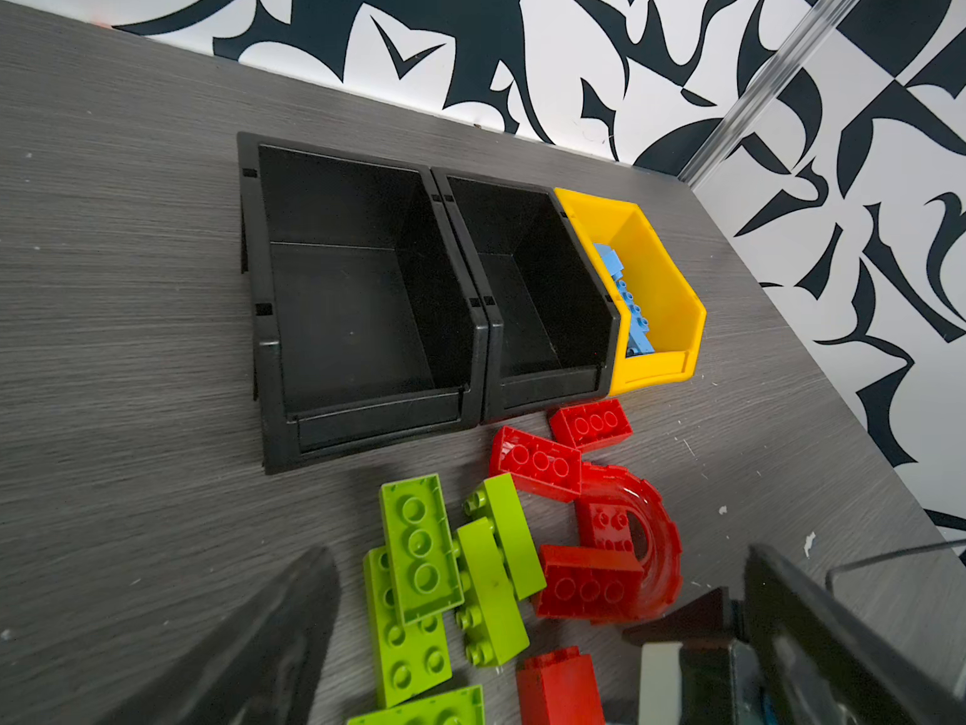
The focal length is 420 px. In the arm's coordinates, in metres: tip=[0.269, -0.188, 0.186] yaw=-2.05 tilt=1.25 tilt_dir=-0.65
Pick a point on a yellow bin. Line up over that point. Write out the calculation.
Yellow bin: pixel (610, 223)
Where the gripper would land: (376, 666)
Offset right in the image ≈ 0.153 m
Offset up in the image ≈ 0.368 m
Image right, in the arm's axes = (cos(yaw), sin(yaw)) = (cos(-2.05), sin(-2.05)) = (-0.461, -0.887)
Image up, in the arm's axes = (-sin(yaw), cos(yaw)) = (0.887, -0.461)
Move = offset right · image right + offset up · image up = 0.153 · (-0.461, -0.887) + 0.368 · (0.887, -0.461) = (0.256, -0.305) m
Target = tip + move = (0.269, -0.188) + (0.256, -0.305) = (0.525, -0.493) m
Length of the move = √(0.256² + (-0.305)²) = 0.398 m
Lined up before moving (within 0.02 m)? 0.398 ≥ 0.02, so no
